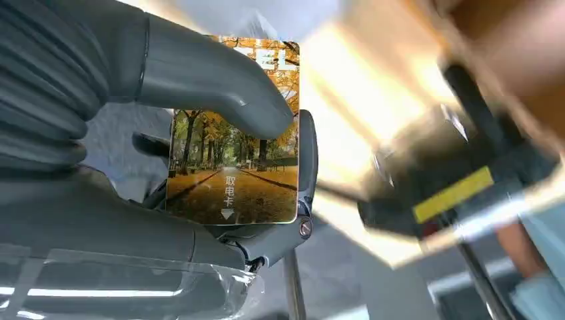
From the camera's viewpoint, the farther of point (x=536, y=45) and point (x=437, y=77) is point (x=437, y=77).
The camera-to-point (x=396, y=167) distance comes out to 13in.
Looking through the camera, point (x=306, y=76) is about 10in away.
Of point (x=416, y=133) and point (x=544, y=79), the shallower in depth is point (x=544, y=79).
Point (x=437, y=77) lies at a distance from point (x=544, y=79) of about 4in.
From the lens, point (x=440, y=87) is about 10in away.
